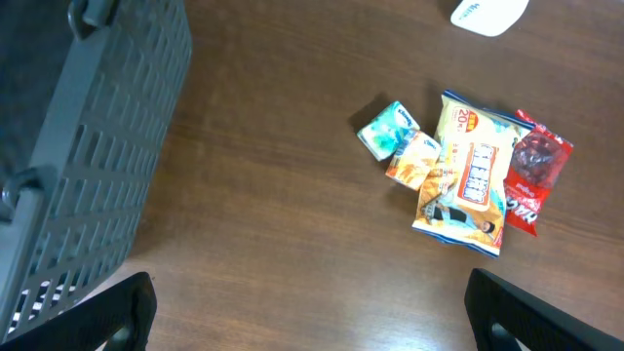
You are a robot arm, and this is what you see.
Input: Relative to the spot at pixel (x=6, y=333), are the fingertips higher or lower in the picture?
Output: higher
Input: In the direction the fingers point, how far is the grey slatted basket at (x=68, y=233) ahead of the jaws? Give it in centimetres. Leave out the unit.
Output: 11.2
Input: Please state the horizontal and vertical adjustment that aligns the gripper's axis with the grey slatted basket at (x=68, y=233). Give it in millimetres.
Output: 174 to the left; 63 down
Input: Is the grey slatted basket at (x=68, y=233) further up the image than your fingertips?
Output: yes
